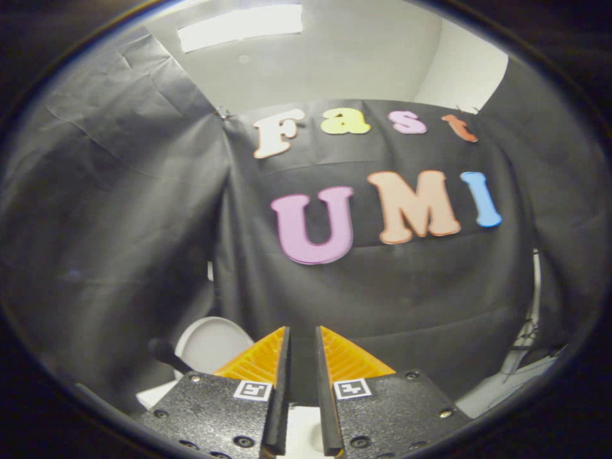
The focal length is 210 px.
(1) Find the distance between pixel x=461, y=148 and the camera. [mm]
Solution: About 683 millimetres from the camera.
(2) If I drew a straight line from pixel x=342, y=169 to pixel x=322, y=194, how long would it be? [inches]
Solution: Roughly 5.5 inches in a straight line.
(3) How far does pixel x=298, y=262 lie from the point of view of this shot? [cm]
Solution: About 66.1 centimetres.
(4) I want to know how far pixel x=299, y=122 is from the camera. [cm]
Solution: Somewhere near 83.8 centimetres.
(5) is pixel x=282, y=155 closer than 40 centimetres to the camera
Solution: nope
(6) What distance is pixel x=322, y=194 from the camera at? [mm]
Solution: Maybe 717 millimetres.
